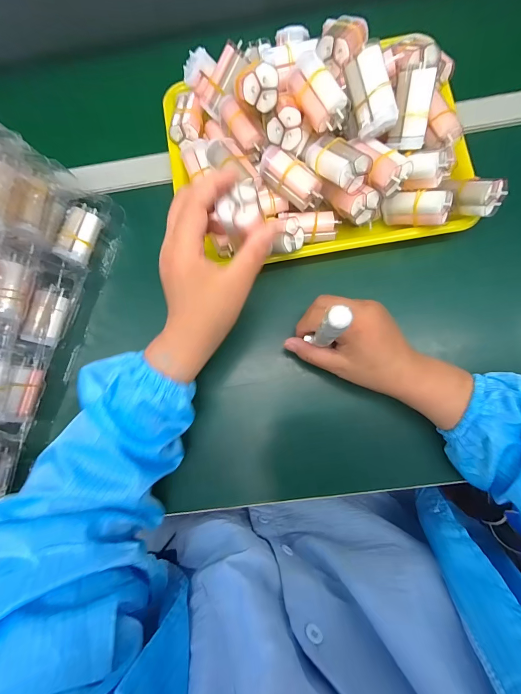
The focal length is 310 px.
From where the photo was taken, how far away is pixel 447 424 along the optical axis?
29.5 centimetres

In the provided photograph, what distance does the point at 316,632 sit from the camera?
22.2cm

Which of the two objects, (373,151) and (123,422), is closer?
(123,422)

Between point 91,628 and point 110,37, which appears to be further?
point 110,37

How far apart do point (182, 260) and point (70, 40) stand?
1709mm

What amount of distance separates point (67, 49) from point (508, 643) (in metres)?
1.99

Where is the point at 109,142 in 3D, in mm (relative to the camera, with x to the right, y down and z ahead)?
(-774, -1054, 1582)

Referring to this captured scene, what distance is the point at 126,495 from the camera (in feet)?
0.84

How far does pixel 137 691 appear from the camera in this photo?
0.17 metres

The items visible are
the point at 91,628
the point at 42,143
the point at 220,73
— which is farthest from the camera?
the point at 42,143

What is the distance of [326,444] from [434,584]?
0.464 ft

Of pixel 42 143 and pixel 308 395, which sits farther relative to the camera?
pixel 42 143

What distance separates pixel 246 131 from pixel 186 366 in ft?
0.83

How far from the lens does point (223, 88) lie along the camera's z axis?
0.33 metres

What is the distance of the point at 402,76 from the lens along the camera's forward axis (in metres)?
0.28

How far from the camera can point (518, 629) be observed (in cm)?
18.7

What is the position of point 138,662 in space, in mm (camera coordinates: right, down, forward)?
(-75, 195, 190)

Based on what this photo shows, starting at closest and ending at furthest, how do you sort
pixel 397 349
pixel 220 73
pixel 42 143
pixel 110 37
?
pixel 397 349
pixel 220 73
pixel 110 37
pixel 42 143

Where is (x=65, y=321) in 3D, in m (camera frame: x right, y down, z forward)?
(-0.233, -0.031, 0.367)

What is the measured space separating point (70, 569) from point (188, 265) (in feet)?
0.77

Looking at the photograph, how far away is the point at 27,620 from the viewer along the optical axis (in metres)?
0.20

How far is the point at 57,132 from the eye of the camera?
1461mm

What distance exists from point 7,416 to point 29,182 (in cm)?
25.0
